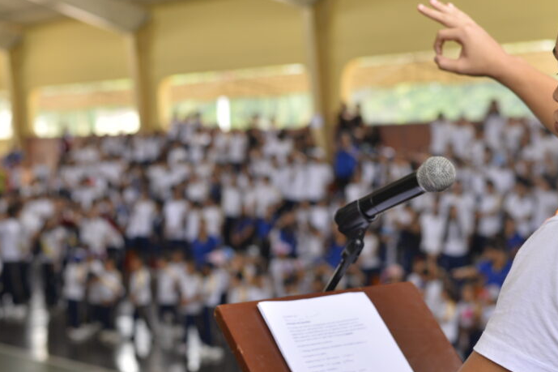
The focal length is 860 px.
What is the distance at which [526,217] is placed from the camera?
36.8 ft

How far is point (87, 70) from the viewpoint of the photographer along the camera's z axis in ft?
77.9

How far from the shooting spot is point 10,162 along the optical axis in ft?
76.7

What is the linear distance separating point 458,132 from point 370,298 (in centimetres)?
1258

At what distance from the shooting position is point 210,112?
71.2ft

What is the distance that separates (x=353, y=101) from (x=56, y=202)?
6.37m

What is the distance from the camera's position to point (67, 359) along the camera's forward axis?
11589mm

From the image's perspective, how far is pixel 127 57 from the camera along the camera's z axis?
74.1ft

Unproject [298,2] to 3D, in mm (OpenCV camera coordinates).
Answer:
(394, -3705, 17233)

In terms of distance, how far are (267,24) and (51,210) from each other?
608 centimetres

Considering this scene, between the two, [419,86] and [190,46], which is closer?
[419,86]

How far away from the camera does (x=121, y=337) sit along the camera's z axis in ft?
41.8

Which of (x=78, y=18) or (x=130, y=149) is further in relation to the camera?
(x=78, y=18)

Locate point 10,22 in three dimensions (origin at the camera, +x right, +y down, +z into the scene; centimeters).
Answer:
(-776, -473, 2526)

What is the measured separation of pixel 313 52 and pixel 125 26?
581 cm

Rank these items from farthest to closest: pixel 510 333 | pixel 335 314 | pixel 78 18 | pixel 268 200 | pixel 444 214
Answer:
pixel 78 18 > pixel 268 200 > pixel 444 214 > pixel 335 314 > pixel 510 333

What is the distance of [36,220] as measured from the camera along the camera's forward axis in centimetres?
1653

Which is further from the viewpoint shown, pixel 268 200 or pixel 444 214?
pixel 268 200

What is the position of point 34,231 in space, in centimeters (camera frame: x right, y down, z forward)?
(-450, 84, 1609)

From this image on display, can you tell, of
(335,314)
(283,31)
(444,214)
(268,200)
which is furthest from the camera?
(283,31)

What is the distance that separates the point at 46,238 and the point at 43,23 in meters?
11.6

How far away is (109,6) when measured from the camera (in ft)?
67.7

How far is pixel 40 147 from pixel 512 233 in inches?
701
